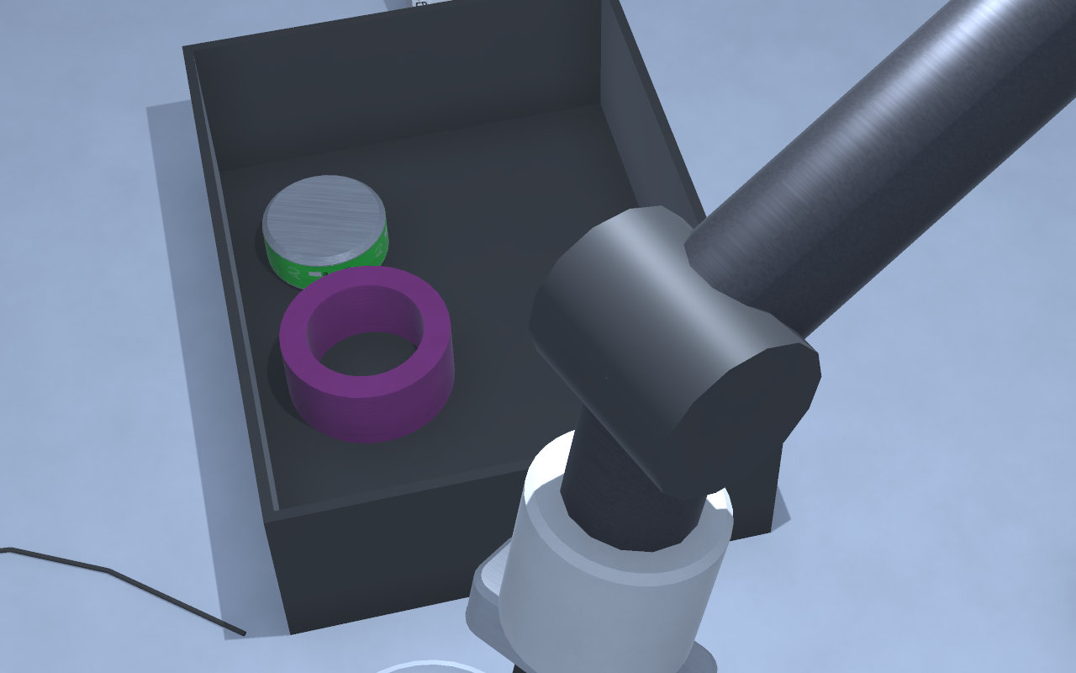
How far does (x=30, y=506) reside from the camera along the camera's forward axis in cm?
117.6

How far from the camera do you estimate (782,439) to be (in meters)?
0.60

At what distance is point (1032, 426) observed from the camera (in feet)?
3.94

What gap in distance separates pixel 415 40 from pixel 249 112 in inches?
5.08

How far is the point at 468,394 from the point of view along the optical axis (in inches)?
48.09

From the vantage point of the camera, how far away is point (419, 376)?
1.17m

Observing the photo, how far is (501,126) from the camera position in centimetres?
138.0

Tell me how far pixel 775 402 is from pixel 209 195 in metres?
0.67

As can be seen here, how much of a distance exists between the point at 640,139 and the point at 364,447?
0.29 m

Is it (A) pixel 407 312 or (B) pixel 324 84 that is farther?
(B) pixel 324 84

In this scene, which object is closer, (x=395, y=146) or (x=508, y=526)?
(x=508, y=526)

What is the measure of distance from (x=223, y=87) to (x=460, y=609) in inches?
16.41

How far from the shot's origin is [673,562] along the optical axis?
622 mm

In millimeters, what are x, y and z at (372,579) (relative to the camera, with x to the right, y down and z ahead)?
(-96, 142, 1087)

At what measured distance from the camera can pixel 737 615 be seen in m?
1.11

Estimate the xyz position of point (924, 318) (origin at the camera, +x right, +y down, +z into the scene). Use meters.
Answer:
(0.261, -0.012, 1.259)
